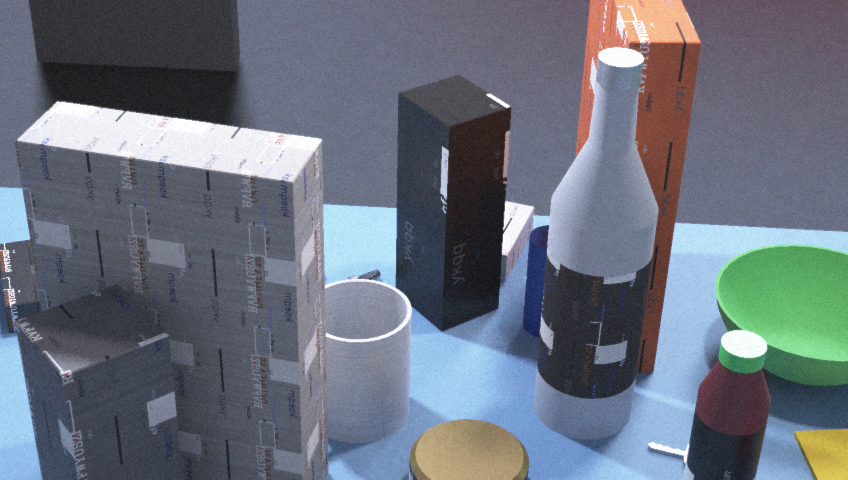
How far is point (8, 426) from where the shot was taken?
1.041 m

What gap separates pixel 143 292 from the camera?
34.79 inches

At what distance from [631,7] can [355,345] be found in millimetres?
318

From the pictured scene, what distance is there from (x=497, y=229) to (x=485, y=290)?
0.059 meters

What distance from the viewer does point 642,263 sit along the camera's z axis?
969mm

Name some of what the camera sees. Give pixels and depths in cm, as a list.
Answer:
- mug [366, 364]: 99.4 cm
- bottle [730, 412]: 91.2 cm

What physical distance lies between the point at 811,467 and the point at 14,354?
0.633m

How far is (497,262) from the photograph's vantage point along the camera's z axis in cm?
115.4

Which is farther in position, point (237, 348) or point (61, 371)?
point (237, 348)

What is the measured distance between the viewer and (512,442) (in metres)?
0.986

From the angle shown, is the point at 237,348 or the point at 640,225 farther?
the point at 640,225

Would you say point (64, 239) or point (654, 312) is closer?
point (64, 239)

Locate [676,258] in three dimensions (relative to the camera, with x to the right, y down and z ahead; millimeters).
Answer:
(231, 17, 1257)

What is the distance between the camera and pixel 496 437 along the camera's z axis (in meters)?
0.990

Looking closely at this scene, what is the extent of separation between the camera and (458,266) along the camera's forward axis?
3.699ft

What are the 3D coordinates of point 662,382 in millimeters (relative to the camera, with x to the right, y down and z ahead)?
(192, 115, 1104)

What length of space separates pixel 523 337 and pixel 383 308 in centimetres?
15.2

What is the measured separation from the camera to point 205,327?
0.886m
